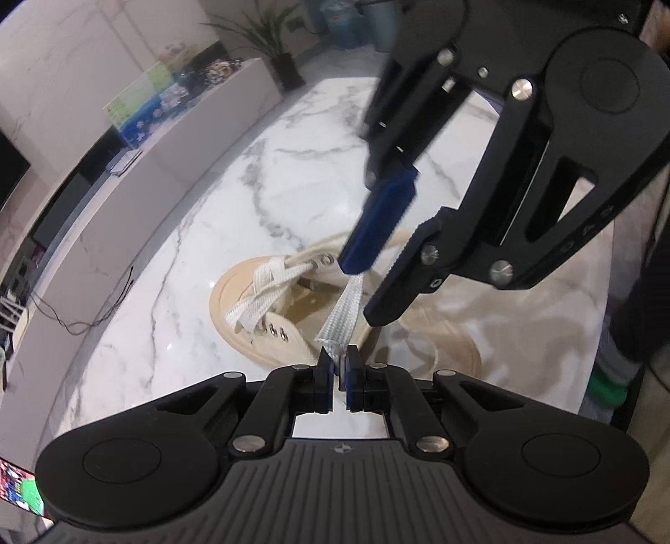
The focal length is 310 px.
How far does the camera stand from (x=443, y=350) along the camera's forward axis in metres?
0.18

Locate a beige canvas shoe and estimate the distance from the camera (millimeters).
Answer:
(268,318), 205 millimeters

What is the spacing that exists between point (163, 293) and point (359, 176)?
31.5 cm

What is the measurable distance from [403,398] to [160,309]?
39.8 cm

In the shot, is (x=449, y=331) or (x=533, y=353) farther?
(x=533, y=353)

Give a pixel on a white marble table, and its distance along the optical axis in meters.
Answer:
[234,201], 0.446 meters

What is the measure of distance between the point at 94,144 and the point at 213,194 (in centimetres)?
123.1

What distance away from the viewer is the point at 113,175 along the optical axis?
113.0 cm

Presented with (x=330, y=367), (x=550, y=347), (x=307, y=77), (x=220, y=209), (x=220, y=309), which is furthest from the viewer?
(x=307, y=77)

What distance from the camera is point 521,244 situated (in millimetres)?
73

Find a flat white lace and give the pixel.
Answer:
[341, 311]

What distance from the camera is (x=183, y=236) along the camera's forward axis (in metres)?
0.45

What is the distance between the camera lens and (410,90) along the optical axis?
0.11 meters

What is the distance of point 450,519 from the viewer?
35 mm

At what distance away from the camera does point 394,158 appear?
12.0 cm

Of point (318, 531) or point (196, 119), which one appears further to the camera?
point (196, 119)

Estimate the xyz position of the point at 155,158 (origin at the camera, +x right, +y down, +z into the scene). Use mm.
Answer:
(-816, -529, 1130)

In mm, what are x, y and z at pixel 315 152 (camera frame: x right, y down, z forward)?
(-39, -190, 444)

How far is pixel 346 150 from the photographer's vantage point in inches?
16.66

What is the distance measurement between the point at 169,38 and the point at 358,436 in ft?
5.94
